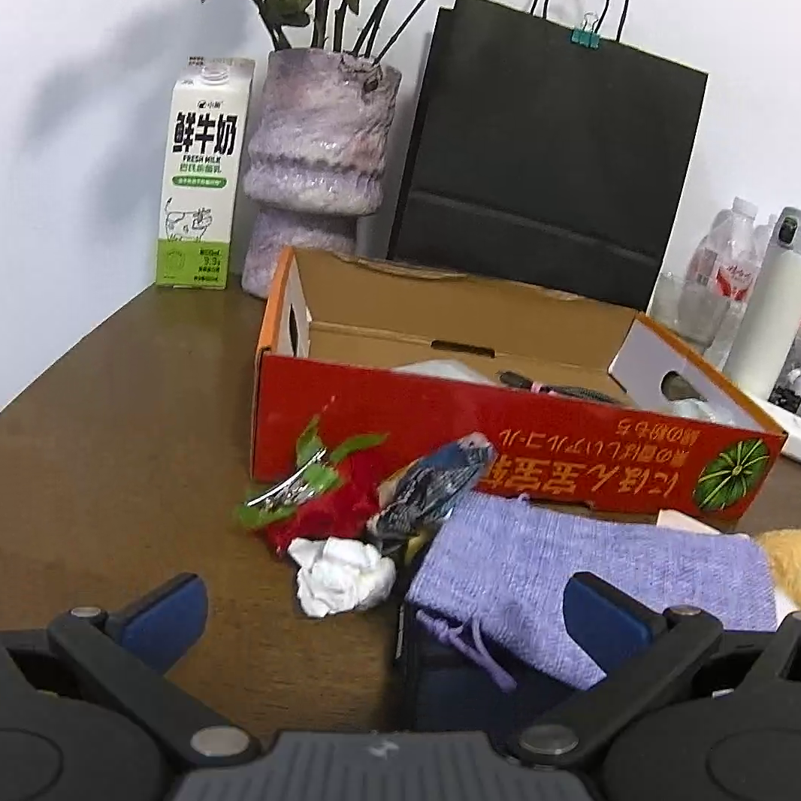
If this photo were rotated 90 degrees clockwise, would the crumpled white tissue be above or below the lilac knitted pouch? above
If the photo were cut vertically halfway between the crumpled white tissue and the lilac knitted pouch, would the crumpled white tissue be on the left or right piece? left
